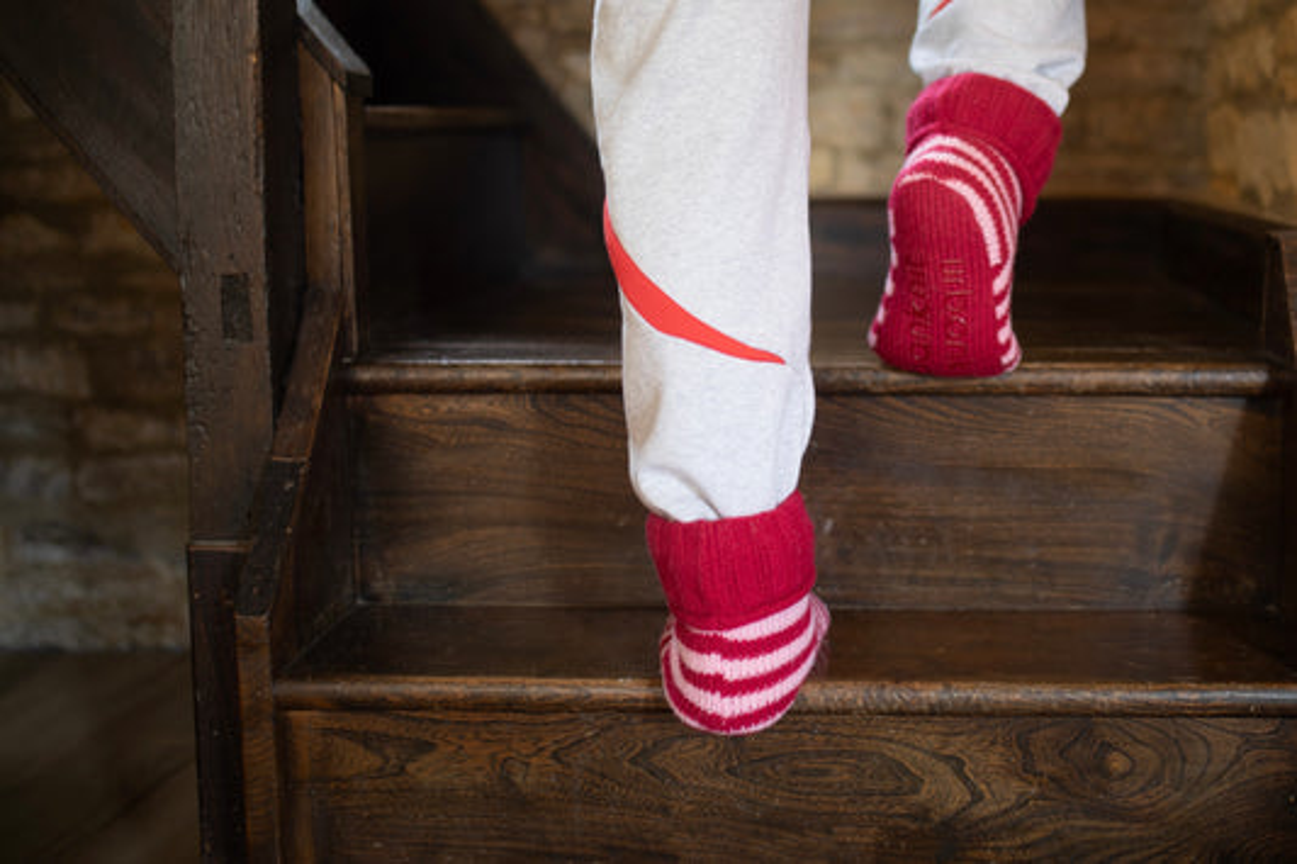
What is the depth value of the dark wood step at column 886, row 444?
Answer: 1.398 m
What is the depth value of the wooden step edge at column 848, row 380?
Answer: 1.375 m
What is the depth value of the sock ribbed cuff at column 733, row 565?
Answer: 1.139 m
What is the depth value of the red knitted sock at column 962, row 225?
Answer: 1.280 m
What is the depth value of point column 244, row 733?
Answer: 1.268 m
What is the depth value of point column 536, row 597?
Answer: 1.421 m
